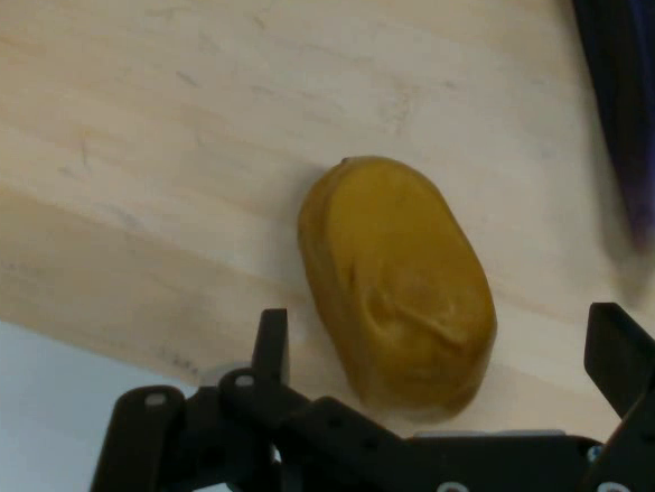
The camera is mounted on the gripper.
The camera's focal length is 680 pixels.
brown-yellow potato in view = True.
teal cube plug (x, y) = Not in this picture.
pixel (572, 31) depth estimate (meters) = 0.284
purple eggplant (x, y) = (626, 105)
